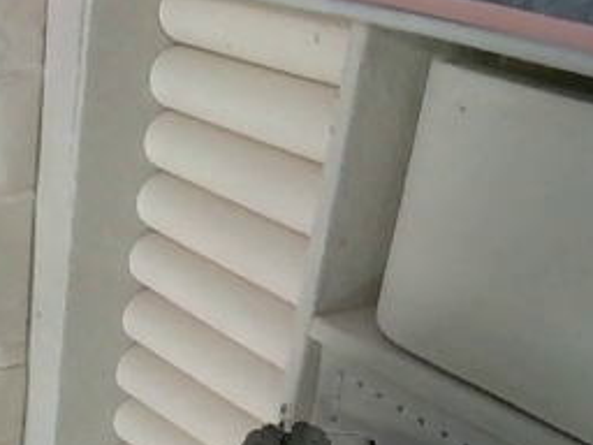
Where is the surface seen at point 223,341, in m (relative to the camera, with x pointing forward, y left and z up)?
(0.187, 0.015, -0.025)

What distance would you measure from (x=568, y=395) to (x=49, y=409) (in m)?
0.132

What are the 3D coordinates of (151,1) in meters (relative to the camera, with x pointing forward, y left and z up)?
(0.186, 0.029, 0.043)

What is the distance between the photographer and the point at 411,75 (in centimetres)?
14.8

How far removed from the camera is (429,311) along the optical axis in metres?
0.137

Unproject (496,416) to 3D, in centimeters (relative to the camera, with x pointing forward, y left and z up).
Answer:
(12.8, -2.9, -2.8)

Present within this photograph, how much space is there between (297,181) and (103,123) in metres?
0.047

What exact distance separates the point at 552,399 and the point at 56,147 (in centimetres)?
12.1

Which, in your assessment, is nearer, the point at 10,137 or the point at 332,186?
the point at 332,186

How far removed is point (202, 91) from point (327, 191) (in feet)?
0.156

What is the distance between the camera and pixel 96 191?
19.4 centimetres

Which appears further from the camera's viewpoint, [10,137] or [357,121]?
[10,137]

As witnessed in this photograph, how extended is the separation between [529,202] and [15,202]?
0.124m

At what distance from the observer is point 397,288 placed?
5.65 inches

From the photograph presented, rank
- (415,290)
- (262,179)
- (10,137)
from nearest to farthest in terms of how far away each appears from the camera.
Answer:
(415,290), (262,179), (10,137)

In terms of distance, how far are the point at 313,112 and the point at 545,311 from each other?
60 millimetres

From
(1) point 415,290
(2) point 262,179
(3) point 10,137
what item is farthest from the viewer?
(3) point 10,137

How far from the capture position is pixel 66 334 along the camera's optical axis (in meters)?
0.203

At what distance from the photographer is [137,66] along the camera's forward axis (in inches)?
7.46

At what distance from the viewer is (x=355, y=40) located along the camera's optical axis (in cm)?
14.2

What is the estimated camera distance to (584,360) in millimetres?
118

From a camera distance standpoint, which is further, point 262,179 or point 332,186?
point 262,179

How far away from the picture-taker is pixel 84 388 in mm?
208
